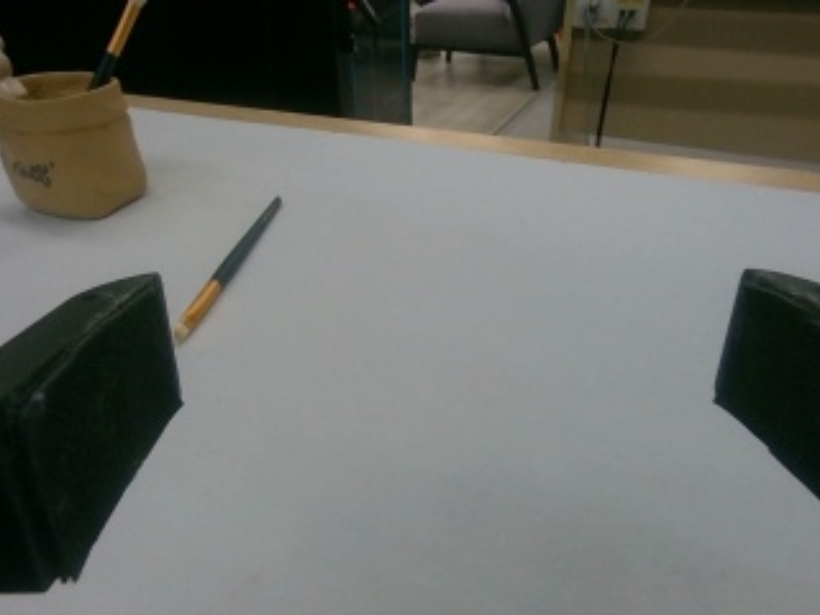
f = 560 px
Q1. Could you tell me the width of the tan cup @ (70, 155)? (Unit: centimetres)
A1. About 8.1 cm

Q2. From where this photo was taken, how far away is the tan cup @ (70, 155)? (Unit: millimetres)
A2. About 337 mm

